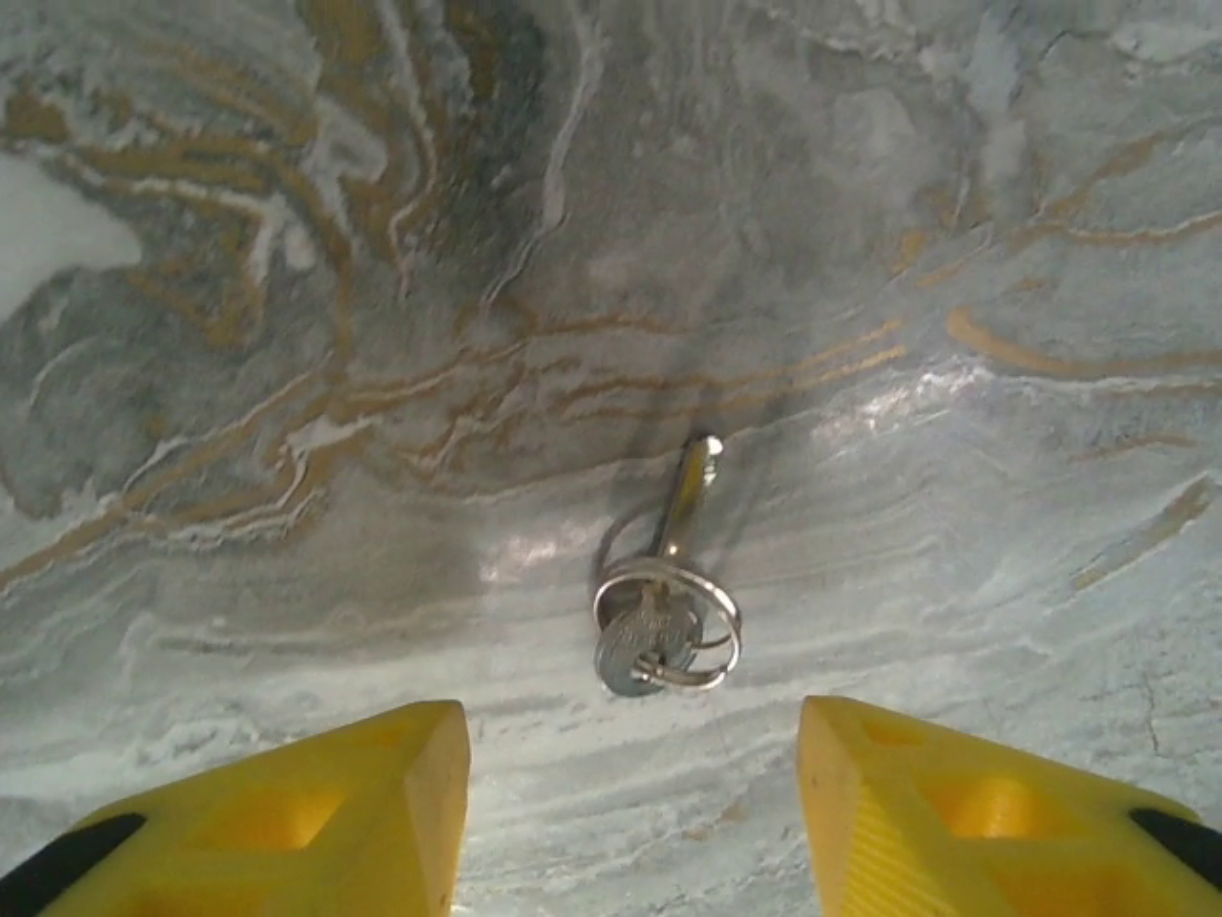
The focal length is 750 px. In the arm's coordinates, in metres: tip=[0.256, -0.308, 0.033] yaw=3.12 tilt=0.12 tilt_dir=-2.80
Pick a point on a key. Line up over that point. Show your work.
Key: pixel (659, 608)
Where the gripper would land: (618, 662)
Gap right in the image ≈ 0.006 m
Gap up in the image ≈ 0.009 m
Image right, in the arm's axes = (cos(yaw), sin(yaw)) = (cos(3.12), sin(3.12)) = (-1.000, 0.022)
Image up, in the arm's axes = (-sin(yaw), cos(yaw)) = (-0.022, -1.000)
Move = gap right × image right + gap up × image up = 0.006 × (-1.000, 0.022) + 0.009 × (-0.022, -1.000) = (-0.006, -0.009) m
New position = tip + move = (0.256, -0.308) + (-0.006, -0.009) = (0.250, -0.317) m
Distance to move = √((-0.006)² + (-0.009)²) = 0.011 m
Lined up already (within 0.02 m)? 0.011 < 0.02, so yes
